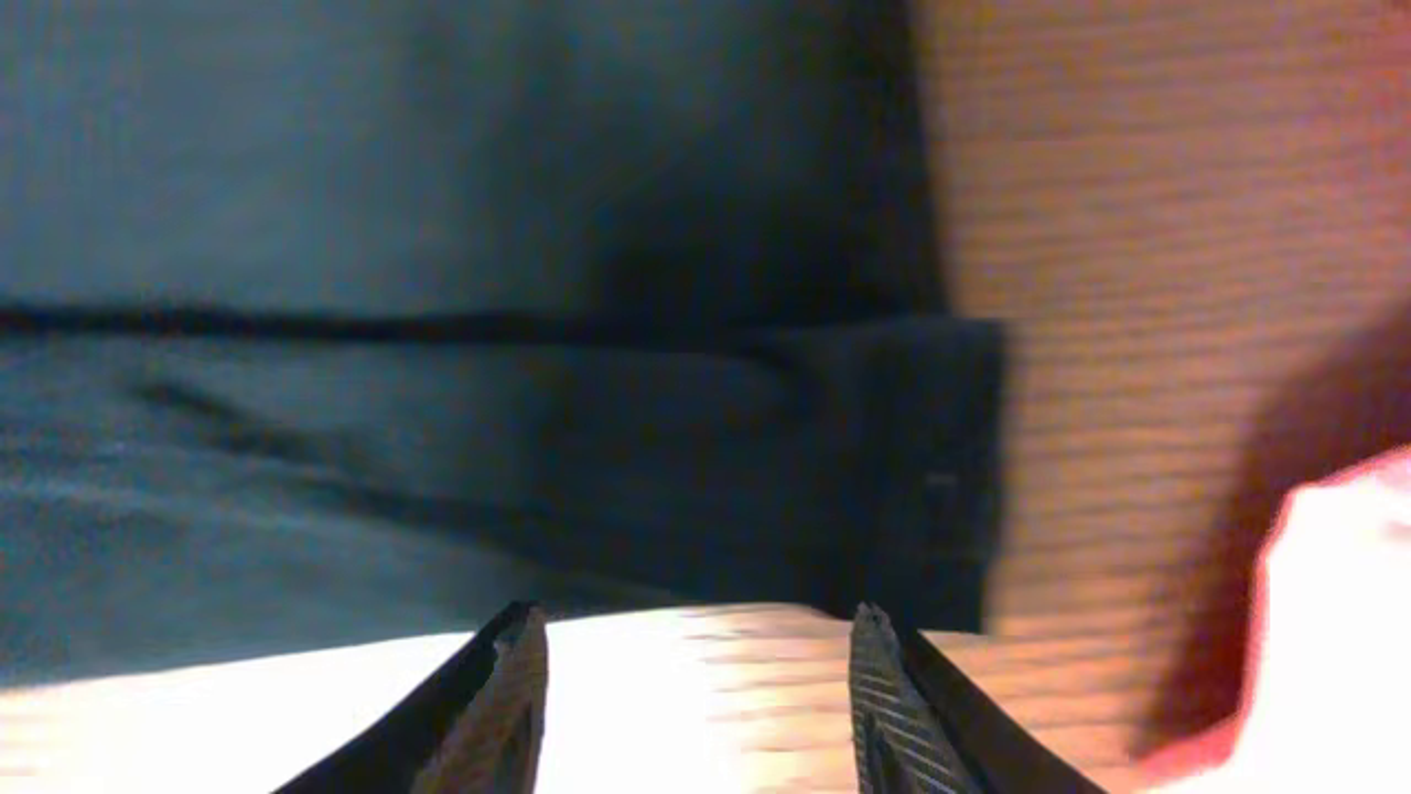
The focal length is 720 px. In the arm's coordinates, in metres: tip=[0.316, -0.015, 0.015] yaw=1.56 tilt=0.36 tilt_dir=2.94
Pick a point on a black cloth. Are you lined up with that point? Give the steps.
Black cloth: at (481, 338)
Spot straight below the gripper: (687, 585)
Offset right in the picture ≈ -0.033 m
Offset up in the picture ≈ 0.043 m
Picture right, in the arm's axes = (cos(yaw), sin(yaw)) = (cos(1.56), sin(1.56)) = (0.011, 1.000)
Picture up, in the arm's axes = (-sin(yaw), cos(yaw)) = (-1.000, 0.011)
Move = offset right × picture right + offset up × picture up = -0.033 × (0.011, 1.000) + 0.043 × (-1.000, 0.011) = (-0.043, -0.033) m
Target = tip + move = (0.316, -0.015) + (-0.043, -0.033) = (0.273, -0.048) m
Length of the move = √((-0.043)² + (-0.033)²) = 0.054 m
Lined up (within 0.02 m)? 0.054 ≥ 0.02, so no
